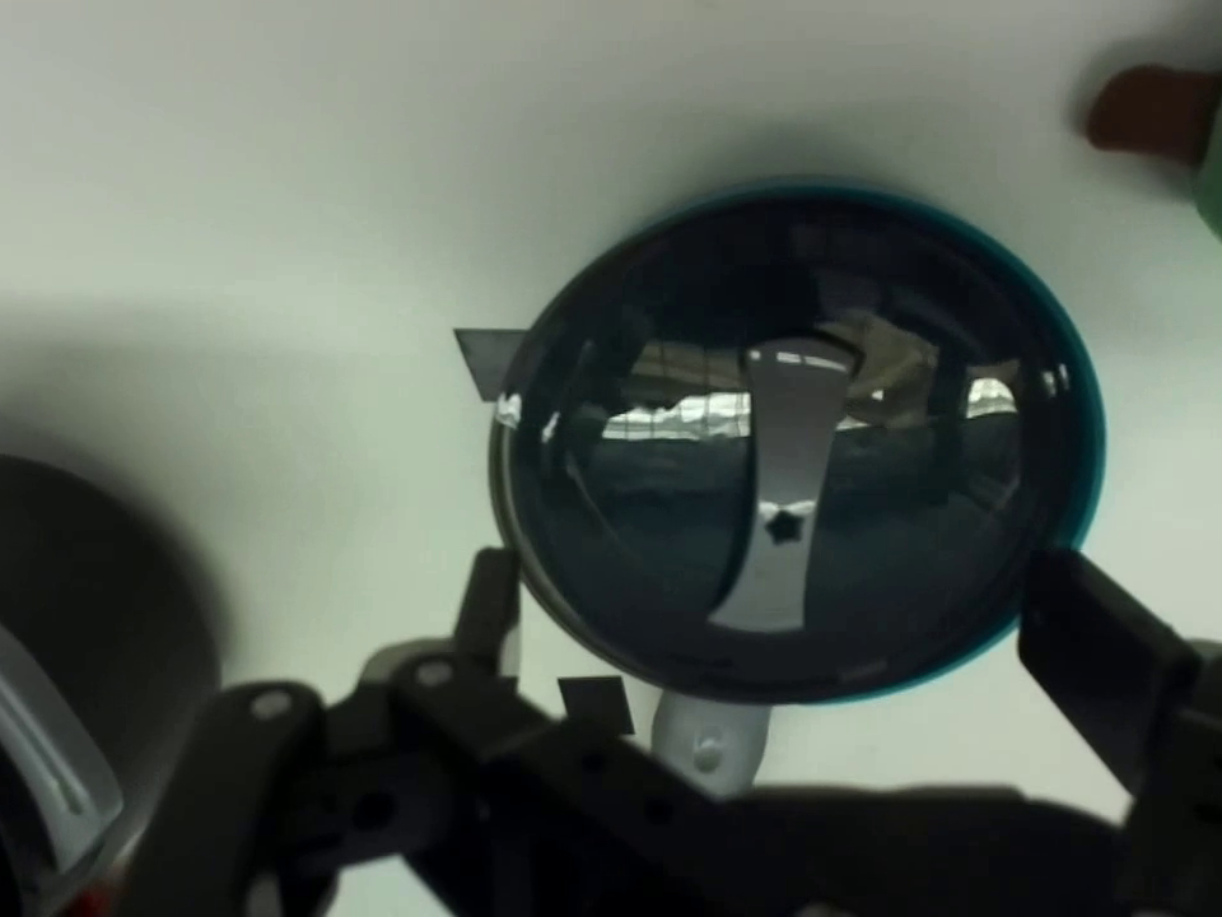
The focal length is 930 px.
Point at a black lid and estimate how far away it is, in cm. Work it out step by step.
Position in the image: (714, 474)
Endpoints: (490, 445), (1102, 445)
Span in the image = 1102 - 490 = 612 px
True span: about 11.3 cm
Distance = focal length * true span / span in the image = 930 * 11.3 / 612 = 17.2 cm
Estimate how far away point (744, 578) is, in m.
0.189
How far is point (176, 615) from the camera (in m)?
0.239
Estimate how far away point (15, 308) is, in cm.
22.8
